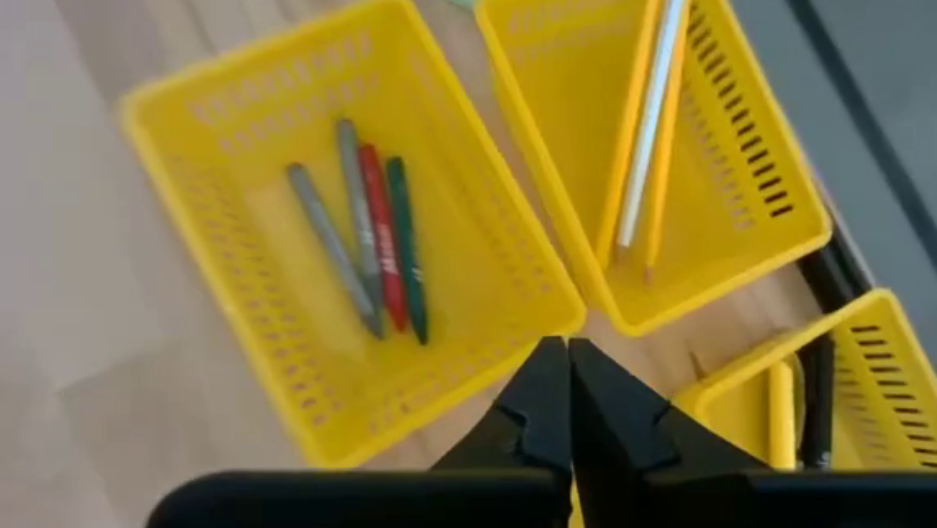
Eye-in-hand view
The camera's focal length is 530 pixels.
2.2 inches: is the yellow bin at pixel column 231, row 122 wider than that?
Yes

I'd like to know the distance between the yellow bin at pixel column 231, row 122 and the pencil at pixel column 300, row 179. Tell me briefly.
Straight line: 1.4 inches.

